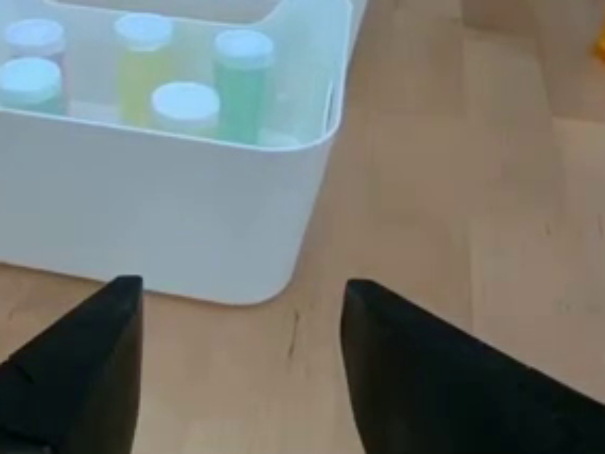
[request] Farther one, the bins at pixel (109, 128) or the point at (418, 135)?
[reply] The point at (418, 135)
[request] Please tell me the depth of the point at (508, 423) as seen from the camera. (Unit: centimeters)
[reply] 7 cm
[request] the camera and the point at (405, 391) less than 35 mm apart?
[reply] No
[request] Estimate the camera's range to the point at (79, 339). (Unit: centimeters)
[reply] 8 cm
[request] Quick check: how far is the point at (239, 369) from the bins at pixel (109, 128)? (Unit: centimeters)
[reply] 10 cm
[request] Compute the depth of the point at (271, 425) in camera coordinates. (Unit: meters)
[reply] 0.23 m
